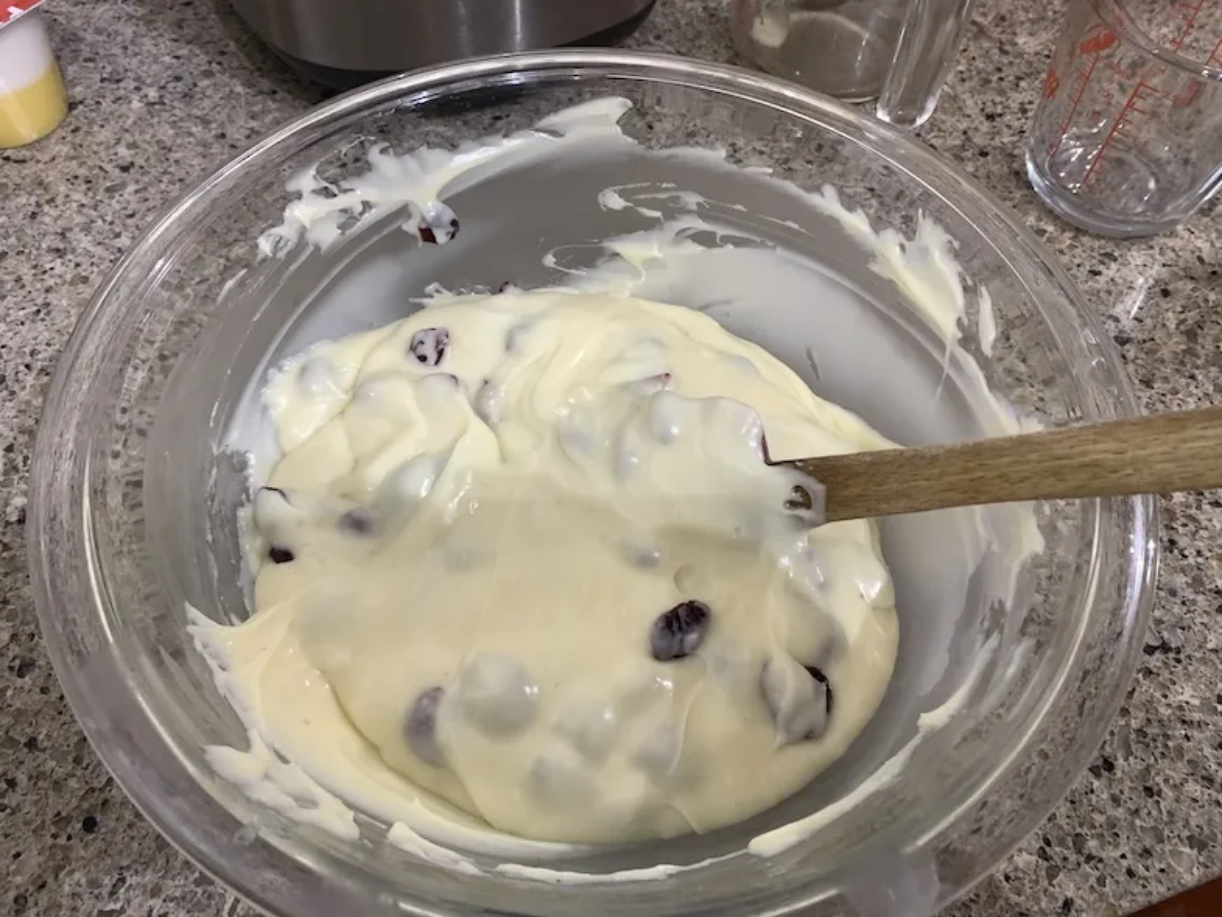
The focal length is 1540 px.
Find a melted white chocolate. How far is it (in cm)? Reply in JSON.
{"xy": [554, 570], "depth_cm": 38.3}
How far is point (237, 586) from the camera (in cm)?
38.6
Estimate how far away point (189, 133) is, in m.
0.46
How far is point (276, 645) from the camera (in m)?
0.37
